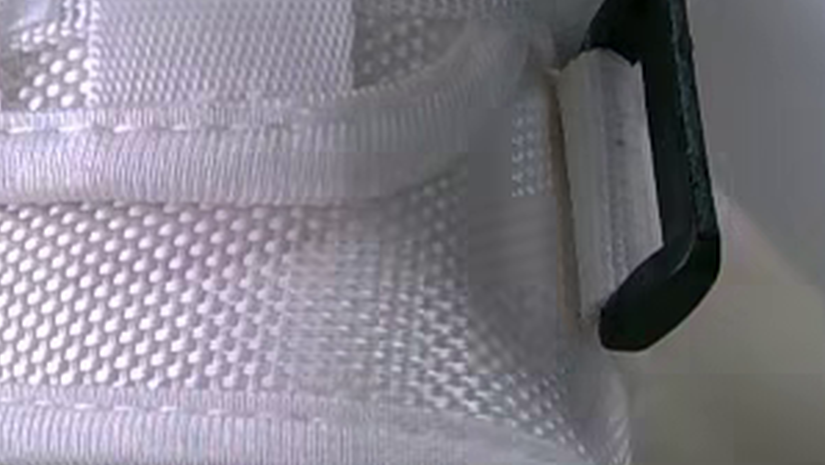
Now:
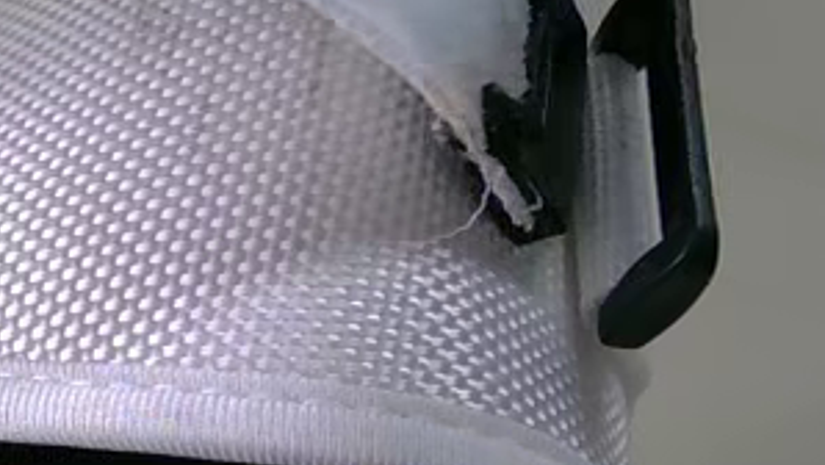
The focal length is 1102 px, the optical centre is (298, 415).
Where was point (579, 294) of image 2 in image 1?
[580, 298]
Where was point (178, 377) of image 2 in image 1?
[183, 399]
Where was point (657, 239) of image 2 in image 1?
[658, 243]
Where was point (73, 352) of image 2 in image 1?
[75, 375]
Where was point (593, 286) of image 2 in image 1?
[594, 289]
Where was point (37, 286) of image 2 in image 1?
[35, 308]
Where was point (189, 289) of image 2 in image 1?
[191, 307]
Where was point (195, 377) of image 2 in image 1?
[200, 398]
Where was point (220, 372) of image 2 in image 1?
[225, 392]
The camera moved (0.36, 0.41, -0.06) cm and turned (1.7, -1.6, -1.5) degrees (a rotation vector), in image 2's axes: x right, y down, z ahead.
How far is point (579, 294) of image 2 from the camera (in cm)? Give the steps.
In image 1: (580, 298)
Lens distortion: small
Corrected for the turn = (580, 298) rotated by (-1.7, 1.6, 1.5) degrees = (615, 338)
Parallax in y = 338 − 294 = 44 px
Pixels from centre = 338 − 415 = -77 px
Depth = (focal length × move down − pixels from centre × move ahead) ÷ parallax = (1102 × 0.41 − (-77) × (-0.06)) ÷ 44 = (451.82 − 4.62) ÷ 44 = 447.2 ÷ 44 = 10.2 cm
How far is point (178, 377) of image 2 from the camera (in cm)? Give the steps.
In image 1: (183, 399)
Lens distortion: small
Corrected for the turn = (183, 399) rotated by (-1.7, 1.6, 1.5) degrees = (214, 429)
Parallax in y = 429 − 377 = 52 px
Pixels from centre = 429 − 415 = 14 px
Depth = (focal length × move down − pixels from centre × move ahead) ÷ parallax = (1102 × 0.41 − 14 × (-0.06)) ÷ 52 = (451.82 − (-0.84)) ÷ 52 = 452.66 ÷ 52 = 8.7 cm
